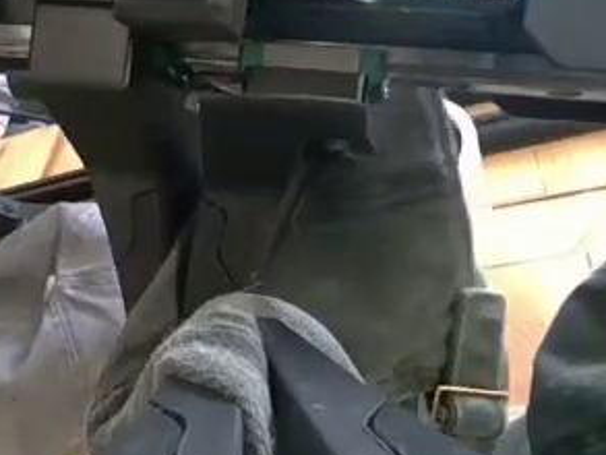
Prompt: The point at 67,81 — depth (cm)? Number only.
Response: 12.6

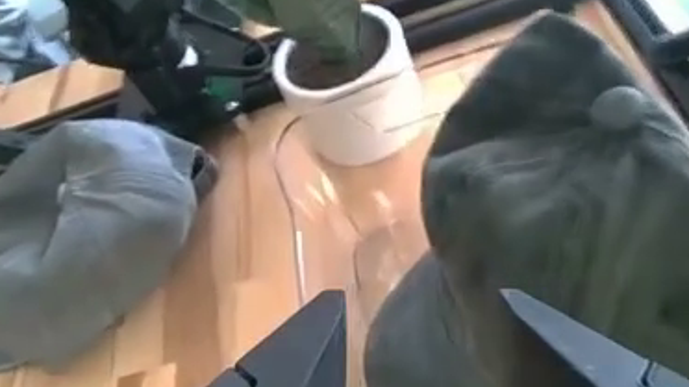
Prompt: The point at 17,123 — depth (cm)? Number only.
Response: 66.1

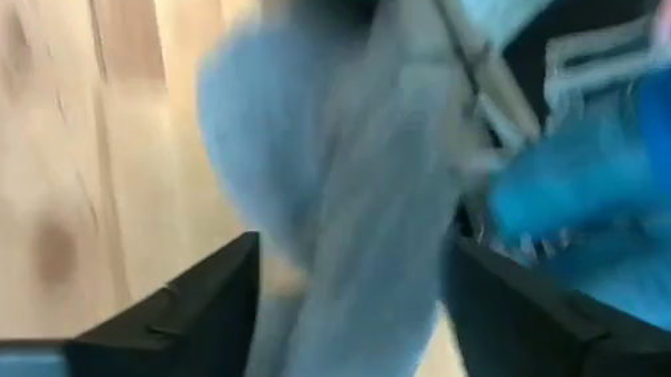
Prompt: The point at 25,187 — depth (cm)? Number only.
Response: 21.4

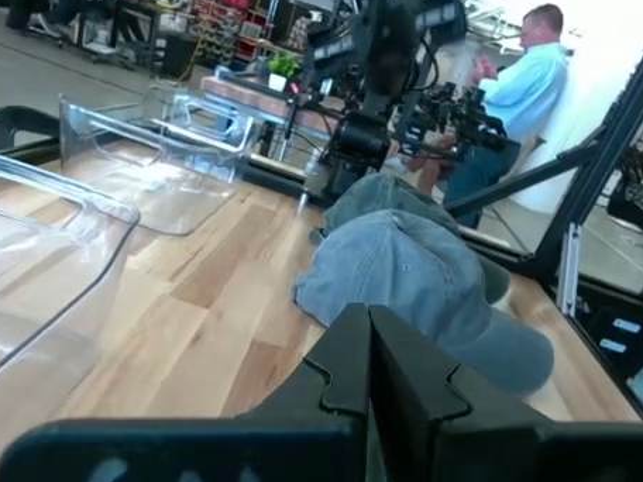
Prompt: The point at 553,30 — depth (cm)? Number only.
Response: 246.2

